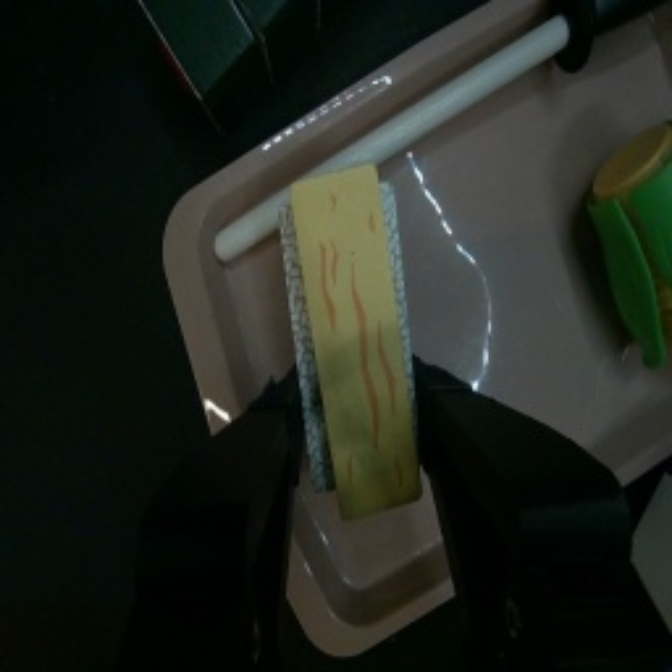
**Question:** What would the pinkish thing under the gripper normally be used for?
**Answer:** Holding or carrying items

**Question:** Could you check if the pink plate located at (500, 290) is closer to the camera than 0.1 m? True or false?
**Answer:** false

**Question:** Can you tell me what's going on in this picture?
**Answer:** A black gripper holds a yellow block with orange streaks and a whitish textured layer beneath it, above a pinkish tray holding a white rod and a green and yellow object.

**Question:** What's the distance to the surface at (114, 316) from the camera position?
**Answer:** about 0.156 m

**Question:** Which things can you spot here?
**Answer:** Black gripper, yellow streaked block, pinkish tray, white rod, green and yellow object, dark green object

